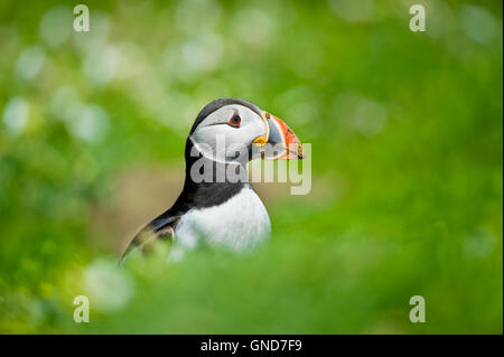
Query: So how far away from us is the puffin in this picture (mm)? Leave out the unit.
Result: 862
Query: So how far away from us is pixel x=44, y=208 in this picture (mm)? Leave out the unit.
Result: 1134
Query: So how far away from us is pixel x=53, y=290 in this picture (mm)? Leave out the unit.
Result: 696
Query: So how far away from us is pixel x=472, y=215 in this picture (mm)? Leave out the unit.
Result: 839
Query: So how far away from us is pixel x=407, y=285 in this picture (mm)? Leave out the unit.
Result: 677
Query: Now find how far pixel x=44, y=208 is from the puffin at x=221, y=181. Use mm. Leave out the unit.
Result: 348
